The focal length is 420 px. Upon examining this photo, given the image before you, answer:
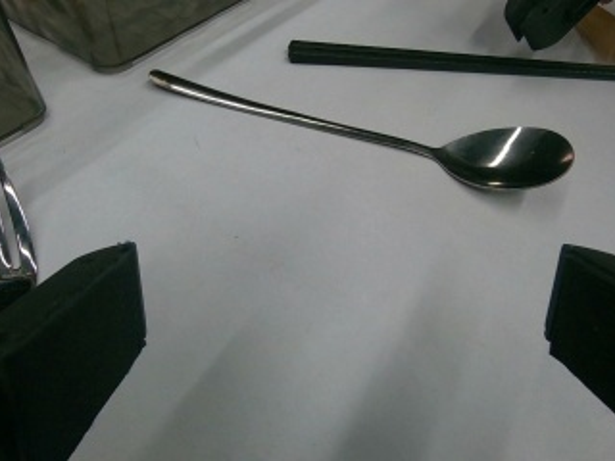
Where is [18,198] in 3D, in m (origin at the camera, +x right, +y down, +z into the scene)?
(-0.102, -0.011, 0.146)

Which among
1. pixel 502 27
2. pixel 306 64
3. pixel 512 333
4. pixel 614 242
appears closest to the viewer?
pixel 512 333

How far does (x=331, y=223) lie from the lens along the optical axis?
15.7cm

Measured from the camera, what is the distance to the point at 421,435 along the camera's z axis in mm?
117

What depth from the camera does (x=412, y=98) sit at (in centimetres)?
20.9

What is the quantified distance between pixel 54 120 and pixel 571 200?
221 mm

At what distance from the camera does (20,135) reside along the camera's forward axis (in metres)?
0.16

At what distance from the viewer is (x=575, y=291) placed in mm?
78

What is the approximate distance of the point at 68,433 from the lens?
6.4 centimetres

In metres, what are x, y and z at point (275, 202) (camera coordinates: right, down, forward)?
(-0.012, -0.011, 0.160)

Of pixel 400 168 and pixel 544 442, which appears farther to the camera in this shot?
pixel 400 168

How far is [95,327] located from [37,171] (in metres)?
0.11

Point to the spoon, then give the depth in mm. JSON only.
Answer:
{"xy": [506, 160], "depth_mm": 170}

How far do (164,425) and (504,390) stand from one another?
100 mm

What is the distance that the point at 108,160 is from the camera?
16.1 centimetres

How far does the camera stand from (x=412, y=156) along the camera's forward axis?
0.603 ft

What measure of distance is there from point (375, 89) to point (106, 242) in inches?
5.67

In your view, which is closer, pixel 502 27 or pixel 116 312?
pixel 116 312
